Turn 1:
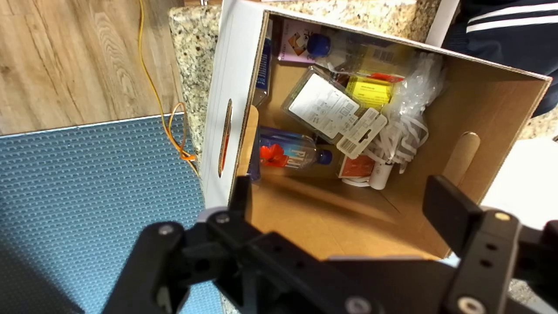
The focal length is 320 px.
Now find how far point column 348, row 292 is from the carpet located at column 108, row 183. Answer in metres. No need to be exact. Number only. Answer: 1.7
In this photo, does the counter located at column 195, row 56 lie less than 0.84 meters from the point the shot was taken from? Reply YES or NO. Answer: YES
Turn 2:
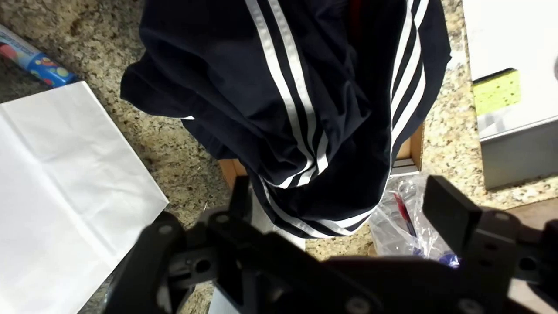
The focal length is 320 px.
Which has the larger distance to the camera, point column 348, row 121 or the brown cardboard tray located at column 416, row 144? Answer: brown cardboard tray located at column 416, row 144
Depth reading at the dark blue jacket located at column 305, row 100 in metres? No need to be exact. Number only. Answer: 0.3
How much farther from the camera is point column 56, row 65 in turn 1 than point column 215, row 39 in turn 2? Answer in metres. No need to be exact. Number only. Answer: 0.9
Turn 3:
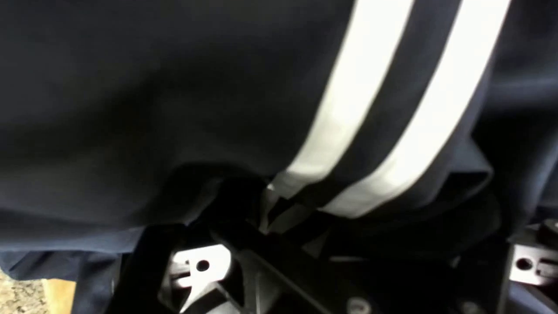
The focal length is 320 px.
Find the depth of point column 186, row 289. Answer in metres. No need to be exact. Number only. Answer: 0.1
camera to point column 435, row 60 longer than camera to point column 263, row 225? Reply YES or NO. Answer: NO
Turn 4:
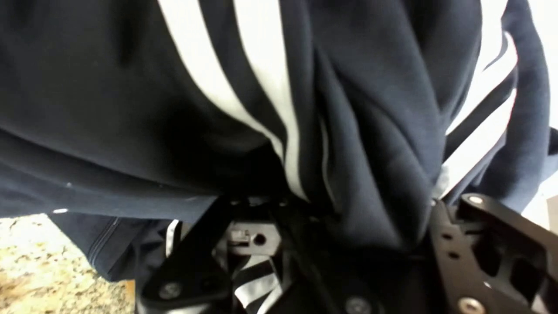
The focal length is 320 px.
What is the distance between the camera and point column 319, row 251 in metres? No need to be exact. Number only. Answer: 0.1
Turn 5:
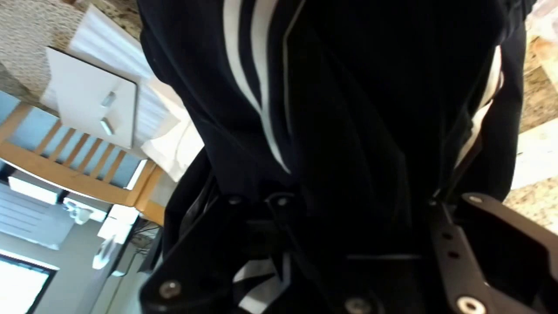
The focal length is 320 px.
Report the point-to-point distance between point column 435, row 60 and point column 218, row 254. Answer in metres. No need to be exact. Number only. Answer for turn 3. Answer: 0.1
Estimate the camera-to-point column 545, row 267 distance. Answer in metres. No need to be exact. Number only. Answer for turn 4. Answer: 0.1
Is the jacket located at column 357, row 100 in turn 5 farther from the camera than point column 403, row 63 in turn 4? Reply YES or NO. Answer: YES
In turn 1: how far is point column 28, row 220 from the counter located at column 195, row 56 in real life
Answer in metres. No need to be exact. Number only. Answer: 1.5
